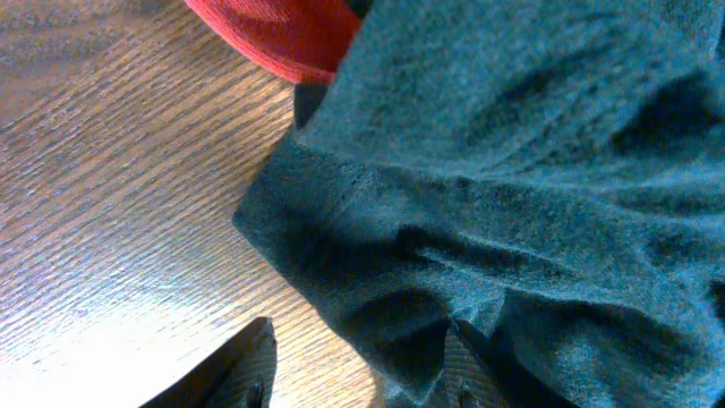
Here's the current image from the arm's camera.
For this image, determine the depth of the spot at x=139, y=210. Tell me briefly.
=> Roughly 9.4cm from the viewpoint.
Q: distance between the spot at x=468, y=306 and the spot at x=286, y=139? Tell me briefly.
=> Straight line: 6.9cm.
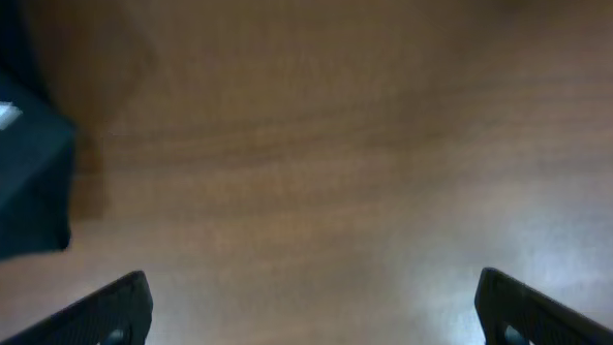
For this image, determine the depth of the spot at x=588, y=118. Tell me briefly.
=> Roughly 34.5cm from the viewpoint.
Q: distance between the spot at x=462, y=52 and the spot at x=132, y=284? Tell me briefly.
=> Straight line: 35.3cm.
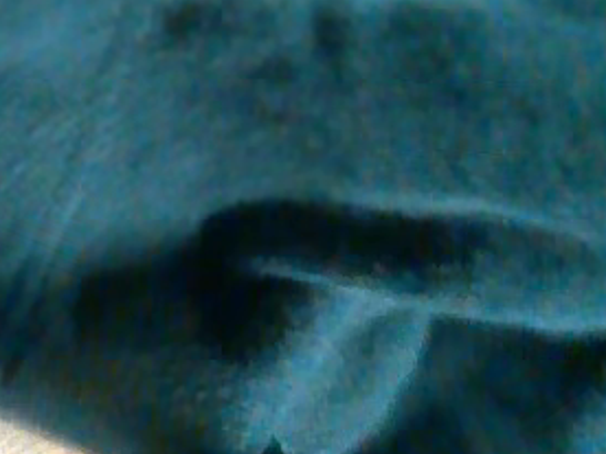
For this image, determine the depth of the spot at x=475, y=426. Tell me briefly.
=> Roughly 11.6cm from the viewpoint.
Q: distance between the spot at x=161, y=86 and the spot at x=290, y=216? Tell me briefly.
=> Straight line: 2.5cm.
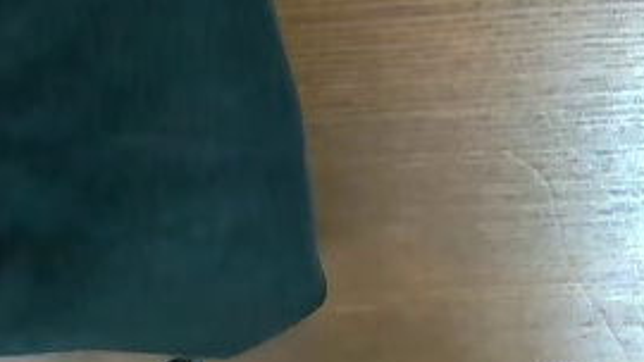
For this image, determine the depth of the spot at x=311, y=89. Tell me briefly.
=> Roughly 21.7cm from the viewpoint.
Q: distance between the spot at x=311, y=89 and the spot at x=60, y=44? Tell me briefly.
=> Straight line: 6.9cm.
